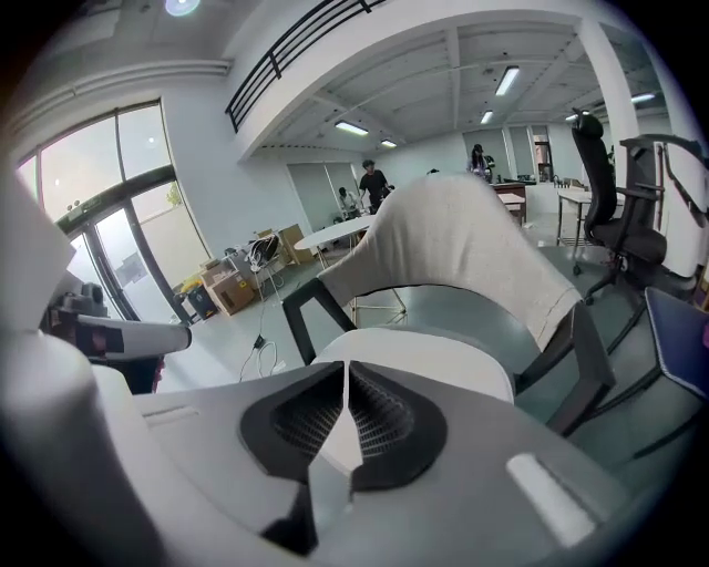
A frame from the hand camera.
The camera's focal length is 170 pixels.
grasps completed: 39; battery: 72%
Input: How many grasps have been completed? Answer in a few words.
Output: 39 grasps
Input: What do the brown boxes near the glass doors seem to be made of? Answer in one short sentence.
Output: They seem to be made of cardboard.
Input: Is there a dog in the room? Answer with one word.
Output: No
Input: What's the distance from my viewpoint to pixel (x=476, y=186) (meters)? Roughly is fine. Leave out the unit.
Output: 0.26
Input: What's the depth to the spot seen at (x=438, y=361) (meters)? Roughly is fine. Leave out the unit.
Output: 0.31
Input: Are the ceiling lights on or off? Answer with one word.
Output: On
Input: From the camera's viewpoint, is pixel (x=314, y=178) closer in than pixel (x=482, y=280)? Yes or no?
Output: no
